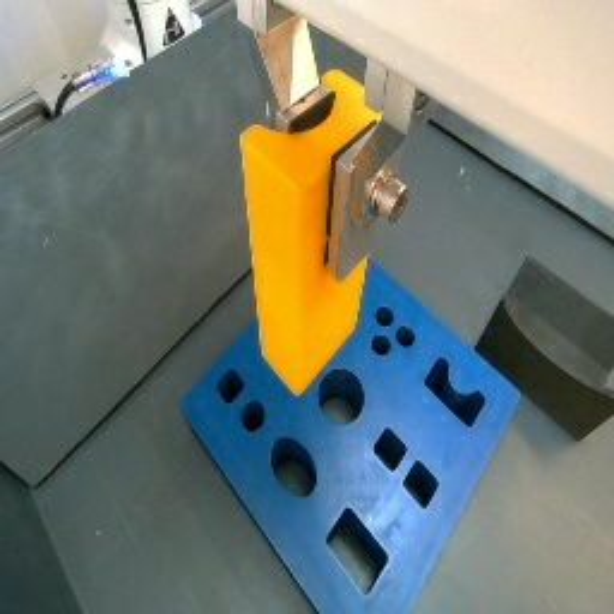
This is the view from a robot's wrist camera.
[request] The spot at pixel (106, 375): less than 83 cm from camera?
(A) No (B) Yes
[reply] (B) Yes
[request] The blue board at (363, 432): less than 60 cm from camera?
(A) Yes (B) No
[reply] (A) Yes
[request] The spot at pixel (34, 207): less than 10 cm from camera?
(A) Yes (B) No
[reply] (B) No
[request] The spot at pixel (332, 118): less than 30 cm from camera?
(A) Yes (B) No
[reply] (A) Yes
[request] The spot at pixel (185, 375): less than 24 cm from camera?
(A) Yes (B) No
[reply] (B) No
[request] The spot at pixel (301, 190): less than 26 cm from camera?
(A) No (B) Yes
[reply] (B) Yes
